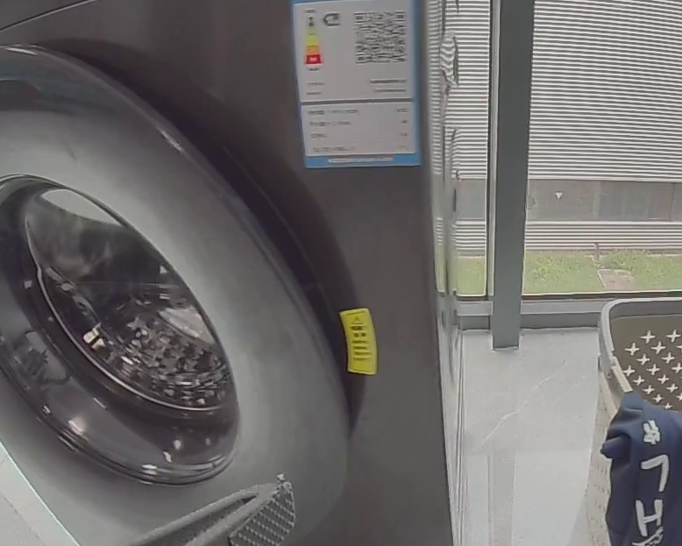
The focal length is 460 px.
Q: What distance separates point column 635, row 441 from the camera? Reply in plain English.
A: The scene depth at point column 635, row 441 is 0.328 meters.
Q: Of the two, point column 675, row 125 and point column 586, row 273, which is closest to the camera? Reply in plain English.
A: Of point column 675, row 125 and point column 586, row 273, the lower depth value goes to point column 675, row 125.
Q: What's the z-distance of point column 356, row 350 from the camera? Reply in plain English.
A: Seen from the camera, point column 356, row 350 lies at a depth of 0.321 meters.
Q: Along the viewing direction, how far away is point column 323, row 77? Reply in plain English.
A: The distance between the lens and point column 323, row 77 is 0.242 meters.
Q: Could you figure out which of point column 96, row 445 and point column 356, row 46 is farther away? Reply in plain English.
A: Comparing point column 356, row 46 and point column 96, row 445, the more distant object is point column 96, row 445.
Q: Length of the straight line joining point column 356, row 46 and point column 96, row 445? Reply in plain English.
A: Measured point to point, point column 356, row 46 and point column 96, row 445 are 0.471 meters apart.
